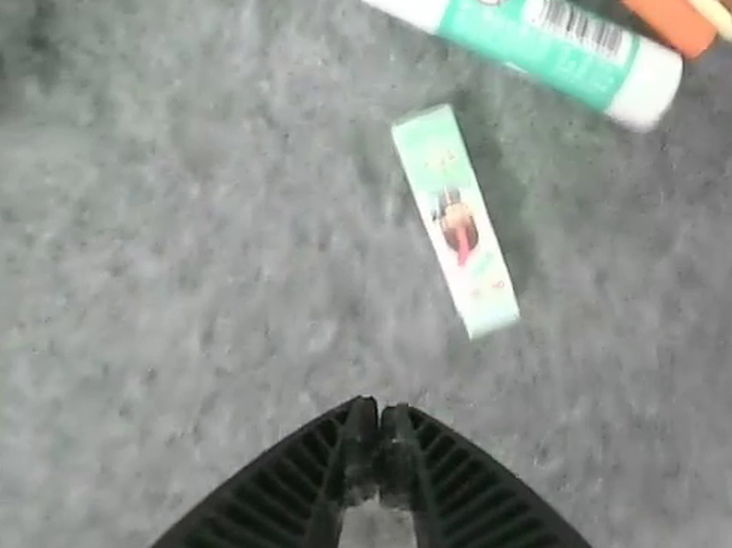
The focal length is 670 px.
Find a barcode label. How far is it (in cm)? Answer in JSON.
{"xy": [547, 12], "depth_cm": 16.4}
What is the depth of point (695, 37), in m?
0.177
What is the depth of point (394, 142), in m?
0.188
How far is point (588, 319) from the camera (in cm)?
20.6
